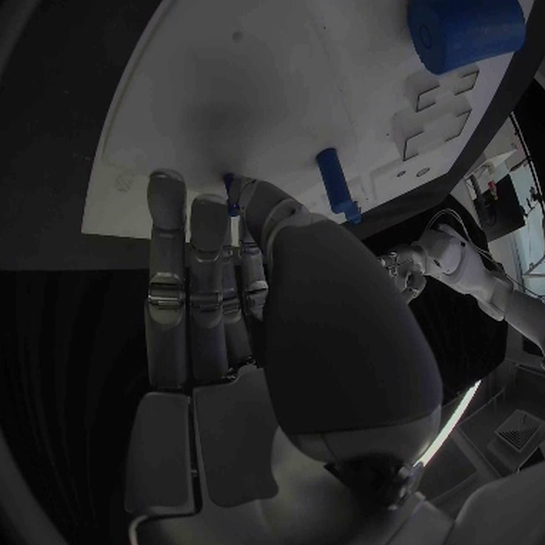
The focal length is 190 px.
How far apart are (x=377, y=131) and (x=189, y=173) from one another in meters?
0.150

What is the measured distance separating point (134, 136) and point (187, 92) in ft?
0.101

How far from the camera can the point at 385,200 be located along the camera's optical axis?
0.304 meters

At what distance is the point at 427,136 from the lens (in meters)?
0.113

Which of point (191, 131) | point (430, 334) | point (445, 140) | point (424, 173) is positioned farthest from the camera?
point (430, 334)

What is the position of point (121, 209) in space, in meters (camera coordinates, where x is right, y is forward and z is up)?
(-0.125, 0.129, 0.038)

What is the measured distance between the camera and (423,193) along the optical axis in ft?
1.097

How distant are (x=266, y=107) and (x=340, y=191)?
0.068 metres

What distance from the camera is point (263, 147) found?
108 mm

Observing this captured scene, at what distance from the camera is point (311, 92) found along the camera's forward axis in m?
0.077

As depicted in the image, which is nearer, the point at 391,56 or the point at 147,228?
the point at 391,56

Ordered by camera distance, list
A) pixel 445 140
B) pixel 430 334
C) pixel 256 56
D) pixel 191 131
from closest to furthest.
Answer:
pixel 256 56 < pixel 191 131 < pixel 445 140 < pixel 430 334

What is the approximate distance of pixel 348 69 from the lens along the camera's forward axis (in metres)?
0.076

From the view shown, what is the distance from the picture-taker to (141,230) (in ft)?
0.563

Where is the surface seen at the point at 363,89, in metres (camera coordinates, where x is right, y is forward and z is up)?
(0.055, 0.089, 0.091)

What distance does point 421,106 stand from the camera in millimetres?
87

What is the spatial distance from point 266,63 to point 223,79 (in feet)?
0.060

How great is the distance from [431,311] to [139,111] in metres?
1.440

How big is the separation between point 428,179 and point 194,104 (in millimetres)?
366

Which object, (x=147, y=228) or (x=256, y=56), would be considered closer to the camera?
(x=256, y=56)

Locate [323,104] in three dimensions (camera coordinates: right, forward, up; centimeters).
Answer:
(2.6, 8.6, 7.3)

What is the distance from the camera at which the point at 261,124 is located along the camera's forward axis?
91 millimetres

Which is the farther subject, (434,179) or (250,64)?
(434,179)
